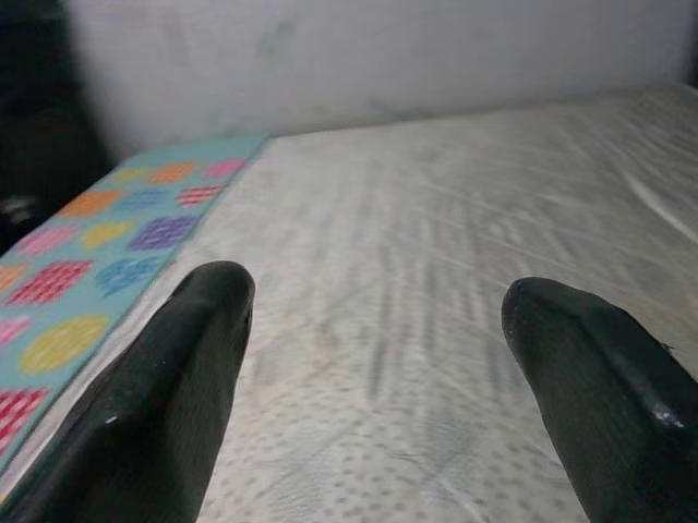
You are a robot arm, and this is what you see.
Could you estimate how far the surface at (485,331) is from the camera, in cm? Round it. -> 59 cm.
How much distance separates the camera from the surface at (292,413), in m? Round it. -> 0.53 m.
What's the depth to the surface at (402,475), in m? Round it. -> 0.45 m.
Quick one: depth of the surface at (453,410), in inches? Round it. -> 20 in.
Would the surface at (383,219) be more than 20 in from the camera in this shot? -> Yes.
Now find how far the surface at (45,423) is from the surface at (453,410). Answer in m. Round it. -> 0.54 m.
